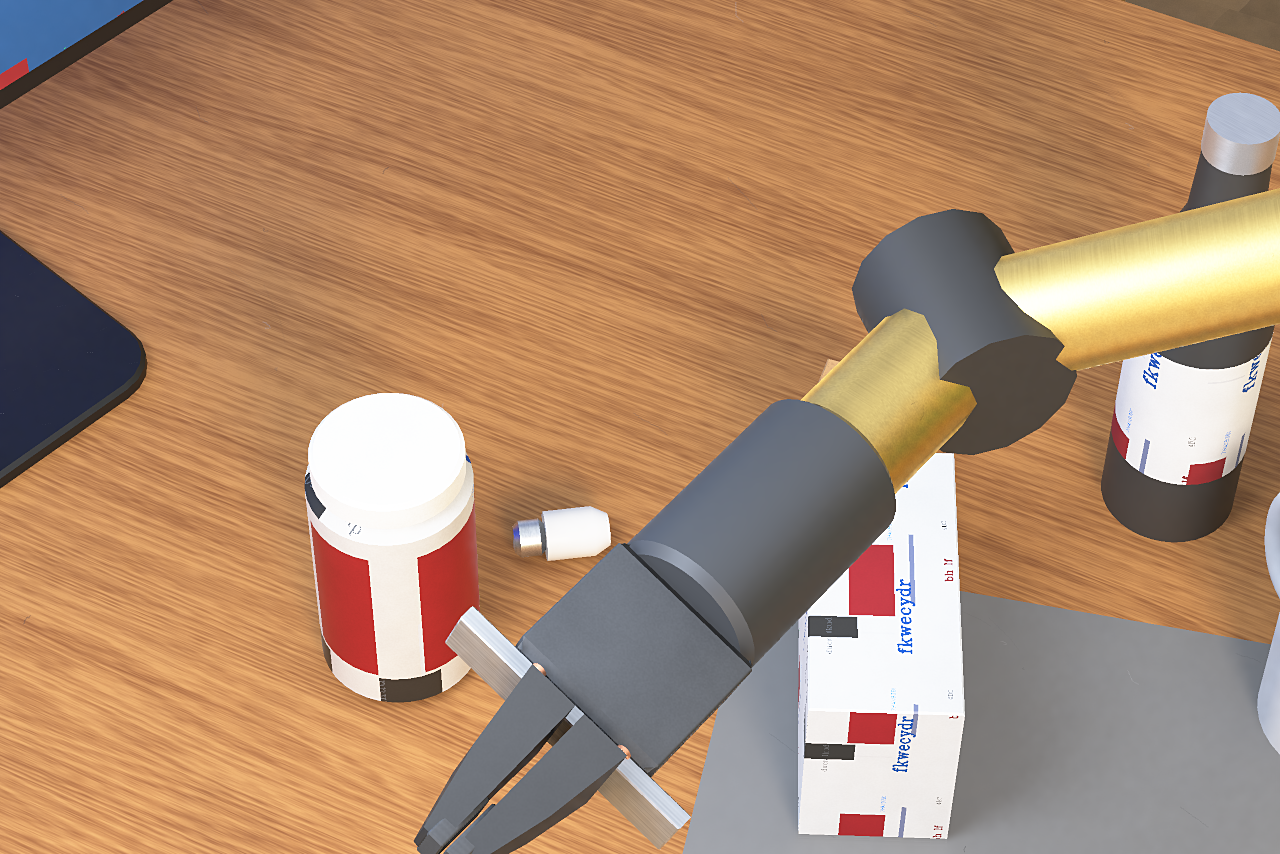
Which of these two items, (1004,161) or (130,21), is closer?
(130,21)

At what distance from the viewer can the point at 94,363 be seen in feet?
4.800

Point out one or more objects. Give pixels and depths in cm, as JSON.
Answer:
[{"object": "box", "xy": [886, 677], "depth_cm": 125.0}, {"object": "jar", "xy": [392, 544], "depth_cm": 126.2}]

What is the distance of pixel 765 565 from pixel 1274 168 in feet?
2.350

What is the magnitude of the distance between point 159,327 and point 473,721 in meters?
0.277

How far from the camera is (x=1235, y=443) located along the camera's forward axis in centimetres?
137.0

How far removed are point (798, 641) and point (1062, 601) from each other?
0.120m

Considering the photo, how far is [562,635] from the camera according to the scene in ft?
3.007

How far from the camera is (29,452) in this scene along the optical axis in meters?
1.428

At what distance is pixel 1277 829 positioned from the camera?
1309 mm

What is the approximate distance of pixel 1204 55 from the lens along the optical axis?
5.329ft

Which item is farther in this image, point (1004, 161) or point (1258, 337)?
point (1004, 161)

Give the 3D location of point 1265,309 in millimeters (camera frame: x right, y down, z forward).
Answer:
(194, -36, 976)

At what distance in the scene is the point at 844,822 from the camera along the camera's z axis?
4.257 ft

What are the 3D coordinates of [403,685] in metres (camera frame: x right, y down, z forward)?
(-0.100, 0.109, 1.333)

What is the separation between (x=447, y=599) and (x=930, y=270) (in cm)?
36.6

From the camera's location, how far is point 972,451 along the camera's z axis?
3.337 feet
